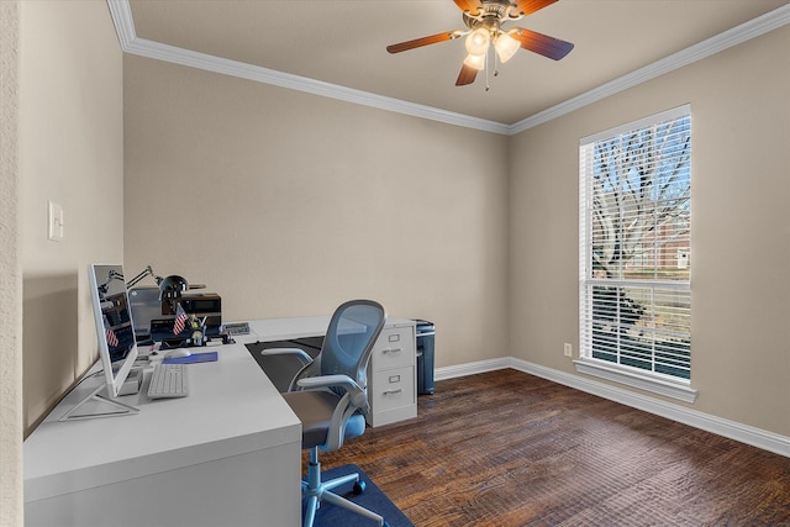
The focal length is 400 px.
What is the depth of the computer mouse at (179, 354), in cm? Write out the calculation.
Edges: (164, 356), (191, 353)
True size ≈ 13.3 cm
Size in pixels = √((191 - 164)² + (356 - 353)²) = 27 px
Distance from the camera = focal length × true size / size in pixels = 400 × 13.3 / 27 = 197.0 cm
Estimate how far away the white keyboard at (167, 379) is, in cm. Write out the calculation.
Edges: (147, 390), (189, 390)
True size ≈ 15.2 cm
Size in pixels = 189 - 147 = 42 px
Distance from the camera = focal length × true size / size in pixels = 400 × 15.2 / 42 = 144.8 cm
